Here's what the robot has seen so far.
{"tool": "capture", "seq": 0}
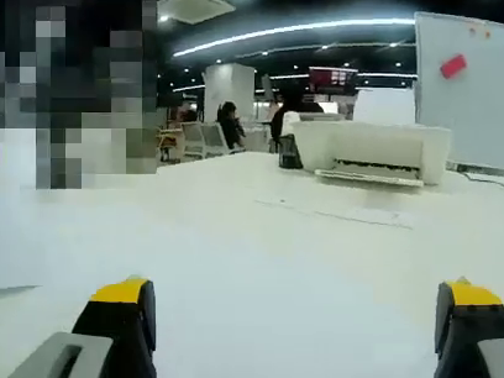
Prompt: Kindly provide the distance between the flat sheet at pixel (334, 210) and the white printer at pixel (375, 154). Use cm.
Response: 30.0 centimeters

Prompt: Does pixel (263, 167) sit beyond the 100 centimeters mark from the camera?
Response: no

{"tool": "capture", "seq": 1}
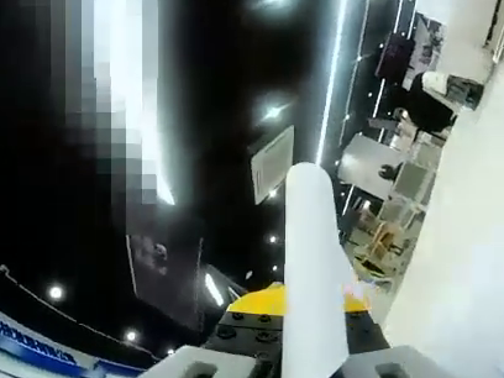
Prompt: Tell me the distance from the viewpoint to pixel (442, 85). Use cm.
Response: 50.7 centimeters

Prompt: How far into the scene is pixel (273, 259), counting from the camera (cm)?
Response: 528.8 centimeters

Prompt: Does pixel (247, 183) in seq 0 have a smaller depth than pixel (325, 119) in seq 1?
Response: yes

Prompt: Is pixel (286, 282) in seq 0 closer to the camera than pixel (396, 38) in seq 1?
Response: yes

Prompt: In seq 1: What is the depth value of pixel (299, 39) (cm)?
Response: 306.0 centimeters

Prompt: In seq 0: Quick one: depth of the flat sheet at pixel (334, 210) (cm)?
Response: 41.0 centimeters

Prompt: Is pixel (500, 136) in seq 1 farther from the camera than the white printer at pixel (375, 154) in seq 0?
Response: no

